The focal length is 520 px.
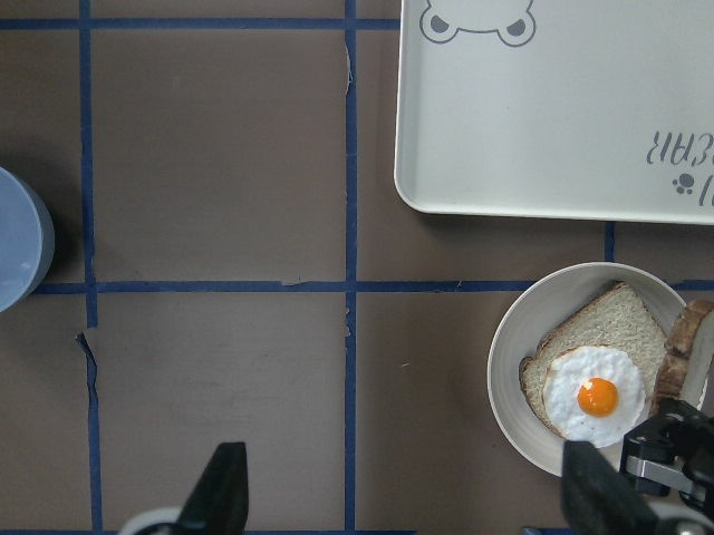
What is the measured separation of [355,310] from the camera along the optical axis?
0.48 m

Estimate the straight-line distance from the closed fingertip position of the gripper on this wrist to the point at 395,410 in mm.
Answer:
334

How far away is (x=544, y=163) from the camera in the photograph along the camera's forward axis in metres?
0.47

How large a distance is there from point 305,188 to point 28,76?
0.27m

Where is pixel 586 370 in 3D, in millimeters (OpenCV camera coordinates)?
(200, 89, 457)

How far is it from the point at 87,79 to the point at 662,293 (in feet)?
1.80

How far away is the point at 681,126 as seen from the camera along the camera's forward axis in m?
0.47

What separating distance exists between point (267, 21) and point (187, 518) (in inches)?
17.76

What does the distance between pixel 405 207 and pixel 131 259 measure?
25.6cm

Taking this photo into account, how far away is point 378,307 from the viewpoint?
480mm

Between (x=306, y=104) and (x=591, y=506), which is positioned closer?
(x=591, y=506)

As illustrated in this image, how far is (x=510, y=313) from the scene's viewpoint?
1.483 ft

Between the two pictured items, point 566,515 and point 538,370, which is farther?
point 538,370

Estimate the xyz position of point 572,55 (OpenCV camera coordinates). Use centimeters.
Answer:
(19.2, -19.4, 46.7)

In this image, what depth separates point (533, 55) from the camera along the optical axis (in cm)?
46.6

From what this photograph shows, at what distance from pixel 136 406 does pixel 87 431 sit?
52 millimetres

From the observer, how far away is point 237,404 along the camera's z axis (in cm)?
48.3

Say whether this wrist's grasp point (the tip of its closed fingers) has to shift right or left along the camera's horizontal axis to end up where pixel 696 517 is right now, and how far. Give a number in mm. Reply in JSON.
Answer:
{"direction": "right", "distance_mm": 147}

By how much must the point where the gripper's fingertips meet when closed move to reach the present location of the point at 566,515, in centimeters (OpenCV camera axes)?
(4.5, 1.2, -1.5)

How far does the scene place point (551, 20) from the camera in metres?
0.47

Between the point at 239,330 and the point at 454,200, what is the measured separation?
0.23m

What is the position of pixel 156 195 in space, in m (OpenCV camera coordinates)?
(-0.185, -0.068, 0.472)

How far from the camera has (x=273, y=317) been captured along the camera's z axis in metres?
0.48

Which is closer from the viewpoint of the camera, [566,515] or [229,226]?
[566,515]

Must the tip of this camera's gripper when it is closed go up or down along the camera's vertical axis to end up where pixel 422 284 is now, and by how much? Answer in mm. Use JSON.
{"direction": "up", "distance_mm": 43}
